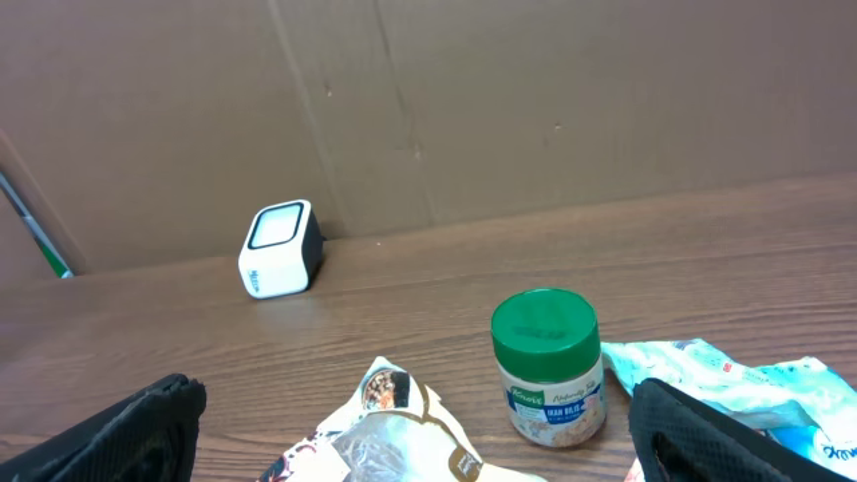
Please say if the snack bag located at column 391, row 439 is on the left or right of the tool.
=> left
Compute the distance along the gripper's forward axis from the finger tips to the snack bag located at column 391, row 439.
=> 131 millimetres
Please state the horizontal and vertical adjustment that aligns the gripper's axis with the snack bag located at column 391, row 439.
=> 23 millimetres to the left and 166 millimetres down
